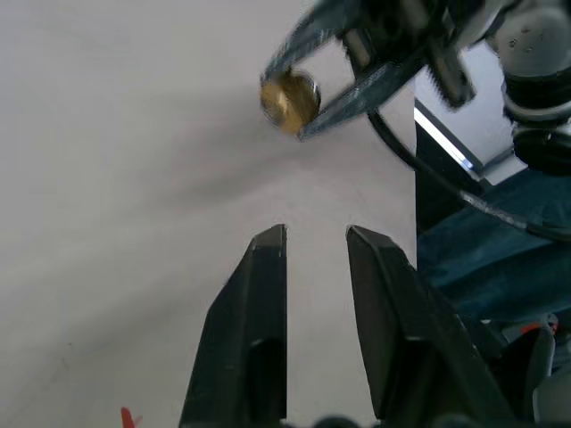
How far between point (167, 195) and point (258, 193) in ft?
0.221

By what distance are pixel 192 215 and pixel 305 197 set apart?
98 millimetres

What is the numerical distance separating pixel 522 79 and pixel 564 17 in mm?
57

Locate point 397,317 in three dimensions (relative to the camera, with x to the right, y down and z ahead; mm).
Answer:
(20, 19, 63)

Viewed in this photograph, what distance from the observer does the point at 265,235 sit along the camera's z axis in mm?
89

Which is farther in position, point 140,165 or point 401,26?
point 140,165

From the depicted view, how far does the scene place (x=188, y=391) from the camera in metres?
0.058

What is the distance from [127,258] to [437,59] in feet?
0.587

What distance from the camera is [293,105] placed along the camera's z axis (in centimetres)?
13.9

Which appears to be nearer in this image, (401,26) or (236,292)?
(236,292)

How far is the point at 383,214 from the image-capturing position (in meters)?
0.324

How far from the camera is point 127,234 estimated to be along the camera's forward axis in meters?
0.192

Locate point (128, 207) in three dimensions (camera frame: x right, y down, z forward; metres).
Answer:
(-0.089, -0.004, 0.201)

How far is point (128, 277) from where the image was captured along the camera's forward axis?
0.180 meters

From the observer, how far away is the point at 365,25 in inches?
6.39

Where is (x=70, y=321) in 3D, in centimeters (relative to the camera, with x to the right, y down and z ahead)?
(-9.7, 4.8, 15.7)

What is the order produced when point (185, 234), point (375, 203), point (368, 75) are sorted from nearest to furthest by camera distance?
point (368, 75)
point (185, 234)
point (375, 203)

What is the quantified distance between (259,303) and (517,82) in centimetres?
32.1

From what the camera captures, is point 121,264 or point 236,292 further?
point 121,264

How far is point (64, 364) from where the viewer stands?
147 millimetres

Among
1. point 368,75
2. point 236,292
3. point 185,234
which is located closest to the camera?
point 236,292

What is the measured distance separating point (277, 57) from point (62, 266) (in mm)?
139

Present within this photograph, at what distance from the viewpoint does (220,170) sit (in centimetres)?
25.2
